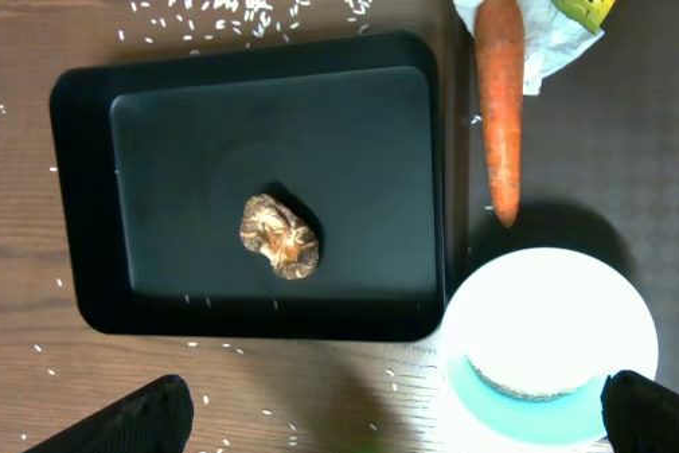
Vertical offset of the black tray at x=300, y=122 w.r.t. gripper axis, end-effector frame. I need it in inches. 0.5 inches up
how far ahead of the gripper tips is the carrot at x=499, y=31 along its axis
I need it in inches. 8.1 inches
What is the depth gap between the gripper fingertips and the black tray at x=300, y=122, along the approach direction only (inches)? 9.5 inches
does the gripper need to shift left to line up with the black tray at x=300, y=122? yes
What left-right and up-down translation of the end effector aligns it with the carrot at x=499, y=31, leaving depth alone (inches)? 2.3 inches to the right, 2.8 inches up
